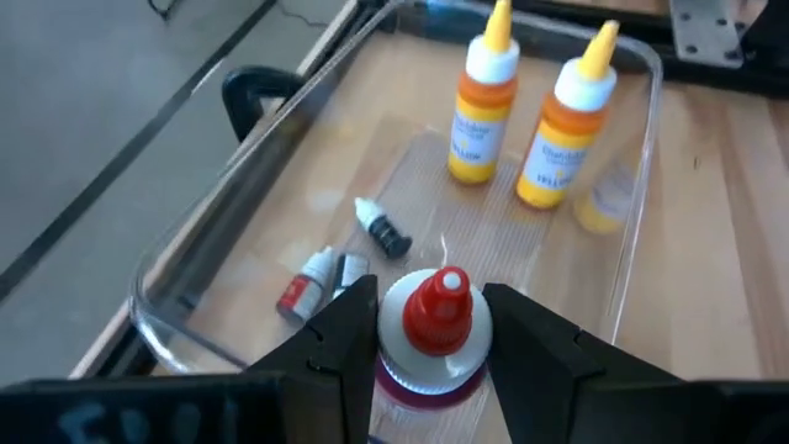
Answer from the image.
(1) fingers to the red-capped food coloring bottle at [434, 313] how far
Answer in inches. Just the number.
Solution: 1.2
